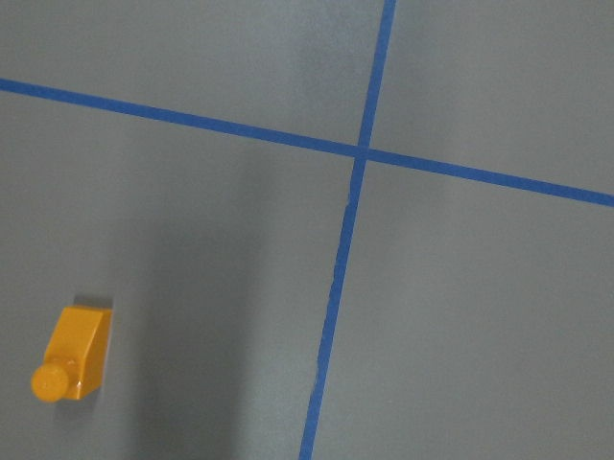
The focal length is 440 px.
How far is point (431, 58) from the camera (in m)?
0.382
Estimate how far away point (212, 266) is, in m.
0.370
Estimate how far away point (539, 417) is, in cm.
37.1
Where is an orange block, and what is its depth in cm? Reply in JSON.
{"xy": [69, 374], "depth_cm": 32.1}
